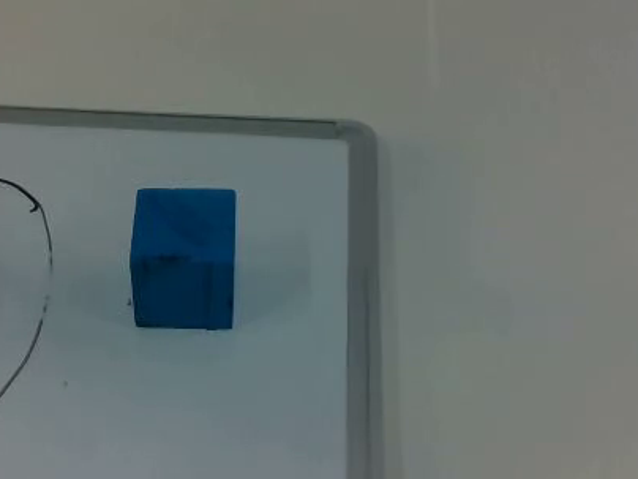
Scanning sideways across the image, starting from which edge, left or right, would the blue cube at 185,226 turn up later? right
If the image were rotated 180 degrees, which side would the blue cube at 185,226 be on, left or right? right
